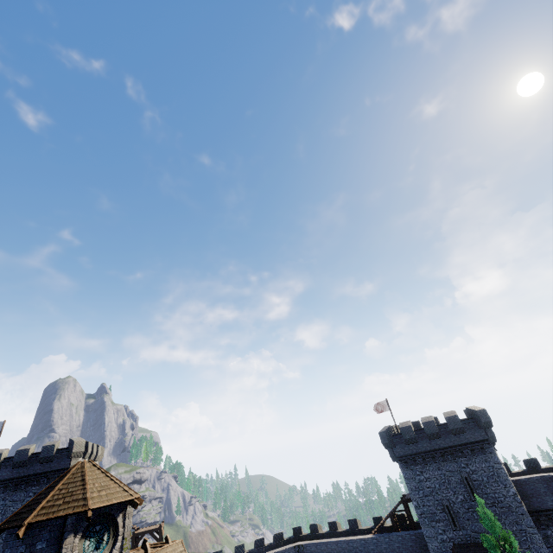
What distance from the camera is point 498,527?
21.3 meters

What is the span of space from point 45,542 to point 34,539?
1.76 ft

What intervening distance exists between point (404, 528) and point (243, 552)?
860 inches

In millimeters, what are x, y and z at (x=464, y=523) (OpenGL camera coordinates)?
(18819, -24702, -27688)

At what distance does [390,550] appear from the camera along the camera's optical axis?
31.8 meters

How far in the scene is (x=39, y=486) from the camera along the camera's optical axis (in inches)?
1243

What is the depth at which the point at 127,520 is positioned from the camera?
48.5ft

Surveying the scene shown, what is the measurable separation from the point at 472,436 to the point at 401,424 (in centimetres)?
699

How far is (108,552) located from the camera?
13.7m

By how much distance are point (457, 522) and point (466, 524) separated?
0.74m

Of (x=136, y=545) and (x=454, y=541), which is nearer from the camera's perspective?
(x=454, y=541)

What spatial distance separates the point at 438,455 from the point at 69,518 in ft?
112

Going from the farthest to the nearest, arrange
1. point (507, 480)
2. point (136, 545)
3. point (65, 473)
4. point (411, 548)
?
point (136, 545) > point (411, 548) > point (507, 480) > point (65, 473)

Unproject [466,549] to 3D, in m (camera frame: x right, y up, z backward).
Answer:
(18.36, -26.39, -26.77)

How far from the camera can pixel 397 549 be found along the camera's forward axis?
104ft

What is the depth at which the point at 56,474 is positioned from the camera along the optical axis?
106 feet

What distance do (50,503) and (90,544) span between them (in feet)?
9.08

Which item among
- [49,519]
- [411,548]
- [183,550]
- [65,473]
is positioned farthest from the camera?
[411,548]

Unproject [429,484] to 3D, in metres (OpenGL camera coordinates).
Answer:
(16.63, -22.66, -30.16)

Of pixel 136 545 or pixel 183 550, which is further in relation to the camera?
pixel 136 545

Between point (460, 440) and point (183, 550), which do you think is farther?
point (460, 440)

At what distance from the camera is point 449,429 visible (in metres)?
30.4

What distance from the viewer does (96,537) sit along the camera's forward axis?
13617 mm
